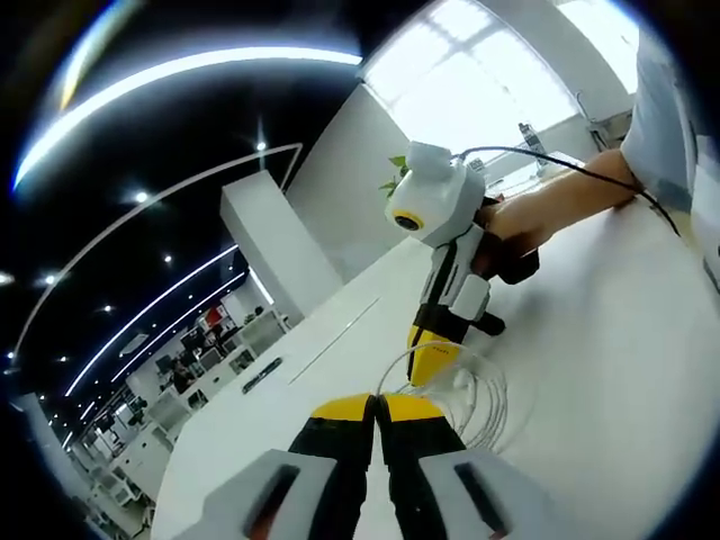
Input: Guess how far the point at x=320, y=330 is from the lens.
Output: 2.1 feet.
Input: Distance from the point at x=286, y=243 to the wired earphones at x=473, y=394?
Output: 9.7 feet.
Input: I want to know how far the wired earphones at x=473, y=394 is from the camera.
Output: 0.5 feet.
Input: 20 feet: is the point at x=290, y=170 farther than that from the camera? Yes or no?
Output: No.
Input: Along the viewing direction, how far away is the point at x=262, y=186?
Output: 9.0 feet.
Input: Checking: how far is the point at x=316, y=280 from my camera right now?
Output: 9.6 feet.
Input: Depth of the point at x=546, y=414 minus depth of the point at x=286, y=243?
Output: -8.9 feet.
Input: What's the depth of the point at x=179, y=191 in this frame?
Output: 7.1 feet.
